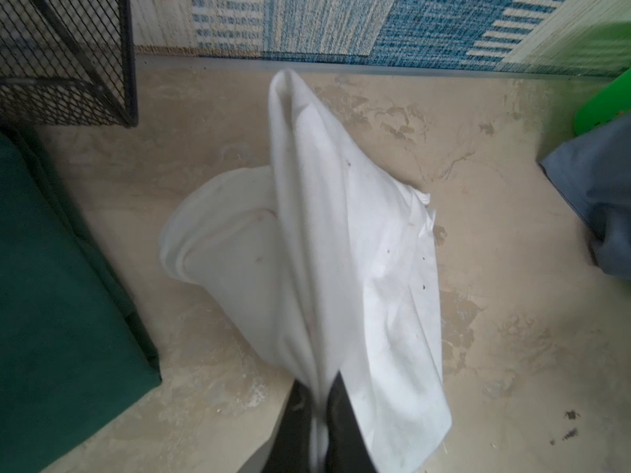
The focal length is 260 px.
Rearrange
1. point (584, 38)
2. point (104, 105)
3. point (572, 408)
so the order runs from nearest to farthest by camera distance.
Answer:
point (104, 105)
point (572, 408)
point (584, 38)

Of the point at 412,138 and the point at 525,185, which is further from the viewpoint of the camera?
the point at 525,185

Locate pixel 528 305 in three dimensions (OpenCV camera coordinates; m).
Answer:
(0.249, 0.075, 0.309)

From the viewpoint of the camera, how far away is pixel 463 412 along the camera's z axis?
269 millimetres

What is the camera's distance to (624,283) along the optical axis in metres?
0.350

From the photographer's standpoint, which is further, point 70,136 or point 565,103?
point 565,103

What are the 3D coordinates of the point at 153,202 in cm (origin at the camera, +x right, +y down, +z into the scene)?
(-14.2, -2.9, 23.3)

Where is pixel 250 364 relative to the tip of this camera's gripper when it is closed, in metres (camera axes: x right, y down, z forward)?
(-0.056, 0.054, 0.136)

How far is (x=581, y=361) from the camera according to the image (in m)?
0.314

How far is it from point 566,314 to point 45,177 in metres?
0.539

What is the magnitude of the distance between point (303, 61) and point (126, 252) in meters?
0.261

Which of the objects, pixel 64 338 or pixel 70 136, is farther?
pixel 70 136

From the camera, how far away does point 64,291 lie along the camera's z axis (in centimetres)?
18.4

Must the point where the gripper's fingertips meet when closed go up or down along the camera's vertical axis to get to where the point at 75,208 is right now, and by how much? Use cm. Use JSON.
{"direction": "up", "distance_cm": 6.9}

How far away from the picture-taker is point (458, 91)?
336mm

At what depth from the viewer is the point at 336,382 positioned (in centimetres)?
8.4

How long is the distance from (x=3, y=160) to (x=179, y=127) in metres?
0.119

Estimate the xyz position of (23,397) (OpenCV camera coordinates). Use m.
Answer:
(-0.186, 0.096, 0.173)

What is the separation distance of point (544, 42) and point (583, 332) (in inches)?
14.16

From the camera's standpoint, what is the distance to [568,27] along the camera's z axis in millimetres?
334

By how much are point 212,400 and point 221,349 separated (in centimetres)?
3.7

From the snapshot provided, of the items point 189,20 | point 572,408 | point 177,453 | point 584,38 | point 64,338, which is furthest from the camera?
point 584,38

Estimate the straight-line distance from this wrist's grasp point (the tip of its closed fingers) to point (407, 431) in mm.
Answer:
143

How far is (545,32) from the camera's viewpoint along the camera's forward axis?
33.6 centimetres

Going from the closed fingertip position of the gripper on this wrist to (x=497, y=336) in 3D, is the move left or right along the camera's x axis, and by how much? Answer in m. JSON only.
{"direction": "right", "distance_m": 0.201}

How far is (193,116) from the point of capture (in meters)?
0.252
